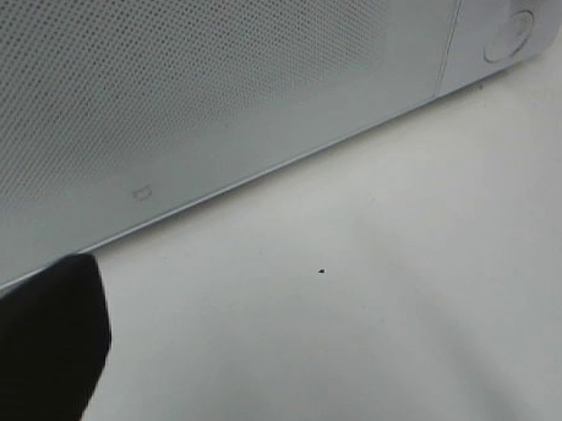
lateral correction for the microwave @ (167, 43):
left
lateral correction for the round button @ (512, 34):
right
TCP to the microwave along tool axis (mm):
122
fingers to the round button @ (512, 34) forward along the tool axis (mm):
251
